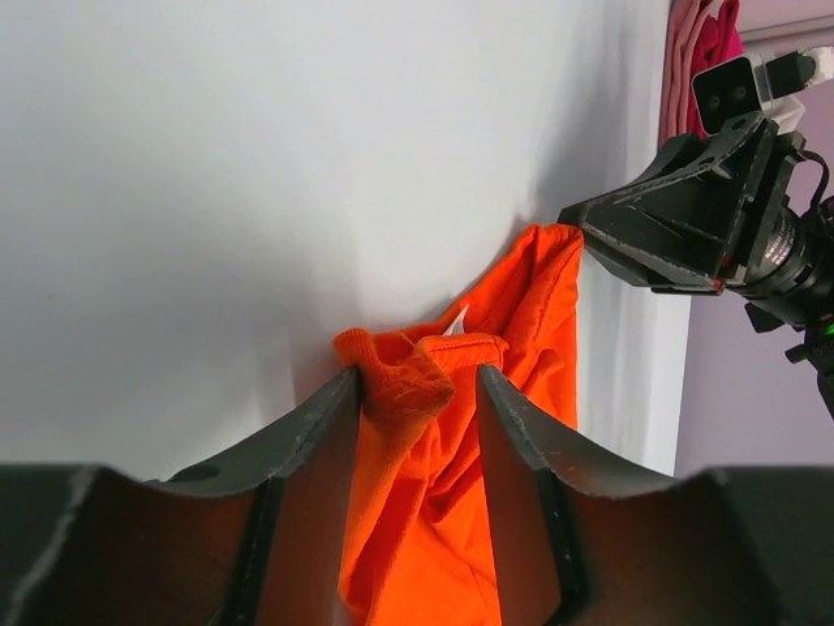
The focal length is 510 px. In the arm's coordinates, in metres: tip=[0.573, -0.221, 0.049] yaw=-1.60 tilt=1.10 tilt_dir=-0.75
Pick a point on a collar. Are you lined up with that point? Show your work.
Collar: at (407, 372)
Going straight down, the gripper lands at: (413, 371)
Offset right in the image ≈ 0.002 m
Offset up in the image ≈ -0.002 m
Image right, in the arm's axes = (cos(yaw), sin(yaw)) = (cos(-1.60), sin(-1.60)) = (-0.029, -1.000)
Image up, in the arm's axes = (-sin(yaw), cos(yaw)) = (1.000, -0.029)
Move = offset right × image right + offset up × image up = 0.002 × (-0.029, -1.000) + (-0.002) × (1.000, -0.029) = (-0.002, -0.002) m
New position = tip + move = (0.573, -0.221) + (-0.002, -0.002) = (0.571, -0.223) m
Distance to move = √((-0.002)² + (-0.002)²) = 0.003 m
Lined up (within 0.02 m)? 0.003 < 0.02, so yes
